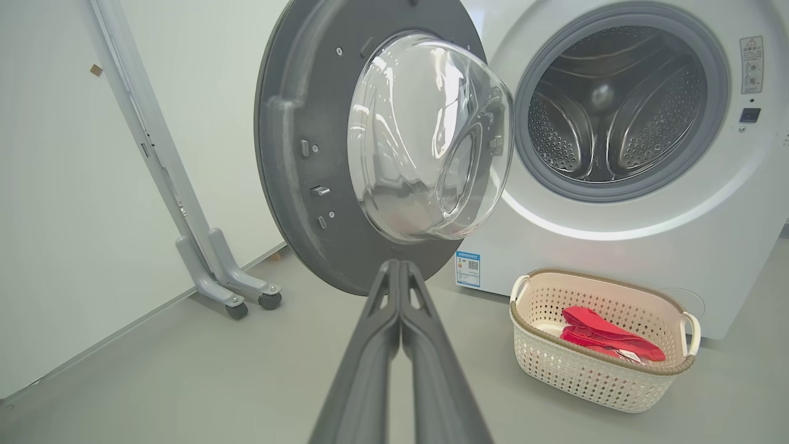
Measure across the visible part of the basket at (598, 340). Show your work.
Physical size ≈ 25.3 cm
Edge pixels: (582, 397), (616, 280)
Apparent size = √((616 − 582)² + (397 − 280)²) = 122 px
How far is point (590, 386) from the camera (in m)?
0.532
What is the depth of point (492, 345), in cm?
65.1
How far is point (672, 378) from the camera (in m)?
0.454
